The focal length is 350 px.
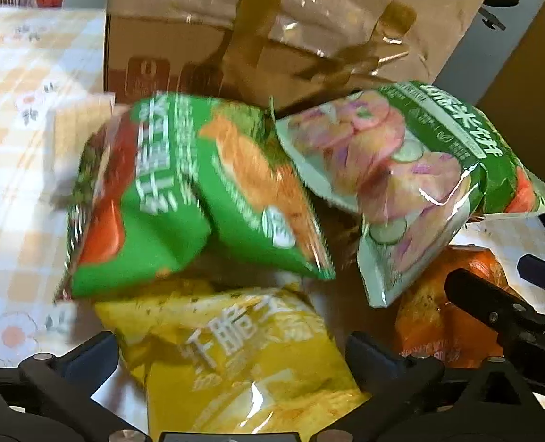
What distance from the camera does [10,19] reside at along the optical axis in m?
0.351

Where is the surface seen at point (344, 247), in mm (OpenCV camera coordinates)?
(45, 16, 215)

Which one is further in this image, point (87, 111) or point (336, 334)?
point (87, 111)

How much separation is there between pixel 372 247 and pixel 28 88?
1.082 feet

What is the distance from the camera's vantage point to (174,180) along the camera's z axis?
5.58 inches

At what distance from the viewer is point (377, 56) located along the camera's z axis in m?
0.265

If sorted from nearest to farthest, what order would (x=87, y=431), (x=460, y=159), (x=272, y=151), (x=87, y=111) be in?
(x=87, y=431), (x=460, y=159), (x=272, y=151), (x=87, y=111)

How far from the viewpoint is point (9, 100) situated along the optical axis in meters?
0.247

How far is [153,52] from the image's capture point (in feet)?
0.811

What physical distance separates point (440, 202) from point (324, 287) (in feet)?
0.329

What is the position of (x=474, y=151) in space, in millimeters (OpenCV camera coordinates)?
(113, -41, 170)

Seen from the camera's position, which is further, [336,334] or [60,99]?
[60,99]

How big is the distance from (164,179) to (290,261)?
66mm

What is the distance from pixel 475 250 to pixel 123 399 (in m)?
0.234

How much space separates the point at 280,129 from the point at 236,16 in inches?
3.89

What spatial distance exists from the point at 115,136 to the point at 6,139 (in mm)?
141

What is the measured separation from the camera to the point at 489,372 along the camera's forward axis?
0.077 metres

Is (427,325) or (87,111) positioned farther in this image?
(87,111)

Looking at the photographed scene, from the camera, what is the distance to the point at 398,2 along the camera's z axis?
0.758 feet

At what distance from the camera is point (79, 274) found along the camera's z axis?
0.131m

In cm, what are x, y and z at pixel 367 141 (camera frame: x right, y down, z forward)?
(5.4, -4.6, 19.2)

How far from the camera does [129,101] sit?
280mm

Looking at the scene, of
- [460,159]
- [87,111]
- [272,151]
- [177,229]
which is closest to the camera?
[177,229]
